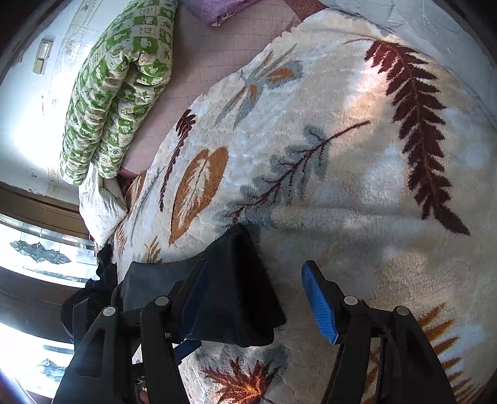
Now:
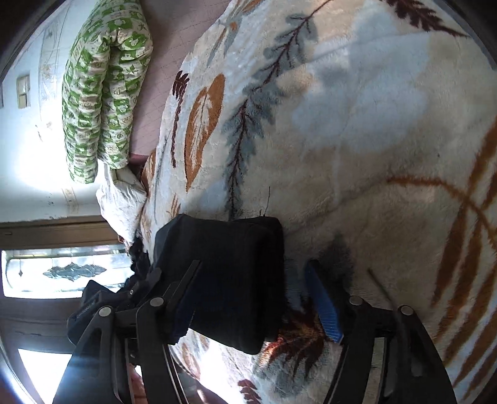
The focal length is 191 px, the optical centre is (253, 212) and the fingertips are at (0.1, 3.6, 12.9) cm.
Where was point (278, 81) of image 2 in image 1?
[272, 213]
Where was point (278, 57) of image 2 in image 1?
[282, 175]
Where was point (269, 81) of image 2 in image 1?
[266, 202]
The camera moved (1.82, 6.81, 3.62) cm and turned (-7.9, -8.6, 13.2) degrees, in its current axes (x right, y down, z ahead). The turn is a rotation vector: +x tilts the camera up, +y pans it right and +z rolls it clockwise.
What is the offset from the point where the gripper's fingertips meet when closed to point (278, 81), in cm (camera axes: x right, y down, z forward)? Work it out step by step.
Same point in image 1: (272, 213)
Lens distortion: too large to triangulate
Depth by eye ≈ 11.6 cm
Right of the camera ≈ 1.8 cm
Down from the camera ≈ -9.7 cm
Offset = (right, down, depth) - fingertips = (1.8, -9.7, 11.6) - (0.1, 3.6, 12.9) = (1.7, -13.3, -1.3) cm
Is that point where the fingertips would close? no
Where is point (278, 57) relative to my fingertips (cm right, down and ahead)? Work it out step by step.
Same point in image 1: (282, 175)
Lens distortion: too large to triangulate
Depth by eye ≈ 12.0 cm
Right of the camera ≈ 2.1 cm
Down from the camera ≈ -13.1 cm
Offset = (right, down, depth) - fingertips = (2.1, -13.1, 12.0) - (0.1, 3.6, 12.9) = (2.0, -16.7, -0.9) cm
Is that point where the fingertips would close? no
